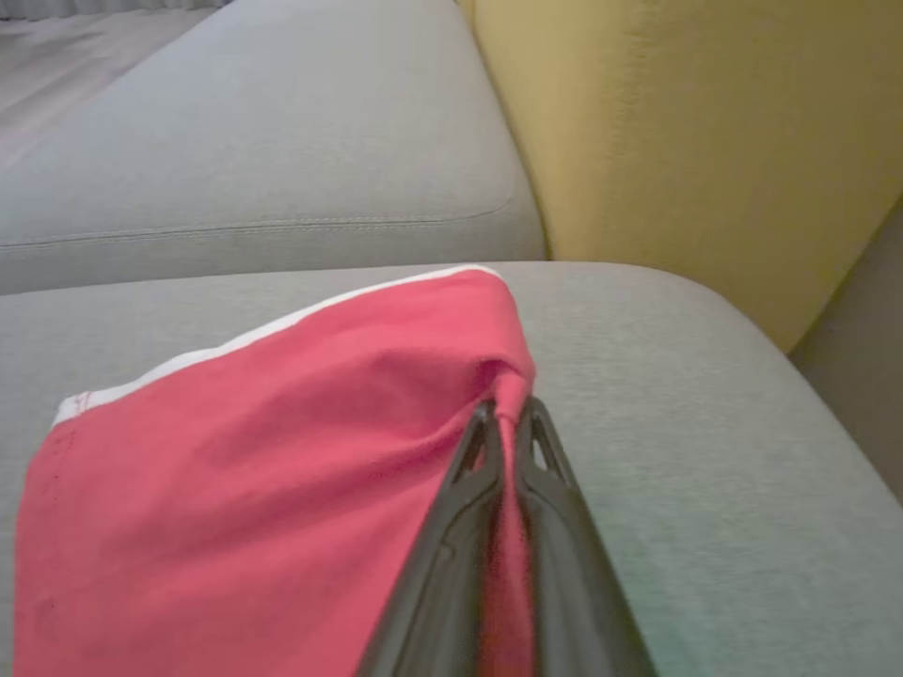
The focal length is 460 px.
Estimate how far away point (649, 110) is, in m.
0.340
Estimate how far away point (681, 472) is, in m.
0.200
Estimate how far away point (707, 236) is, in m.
0.404
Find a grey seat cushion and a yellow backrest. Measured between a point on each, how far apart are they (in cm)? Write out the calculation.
Grey seat cushion: pixel (296, 147), depth ≈ 44.2 cm
Yellow backrest: pixel (731, 120), depth ≈ 33.4 cm
Offset in the image plane ≈ 36.7 cm
Depth offset = 44.2 − 33.4 = 10.8 cm
Straight-line distance = √(offset in the image plane² + depth offset²) = √(36.7² + 10.8²) = 38.3 cm
